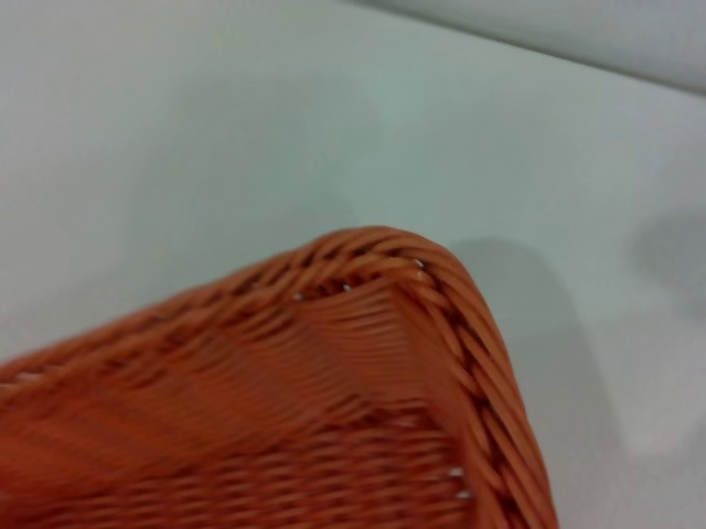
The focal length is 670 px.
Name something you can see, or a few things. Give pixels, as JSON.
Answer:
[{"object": "basket", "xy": [364, 365]}]

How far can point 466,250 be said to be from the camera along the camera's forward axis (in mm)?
348
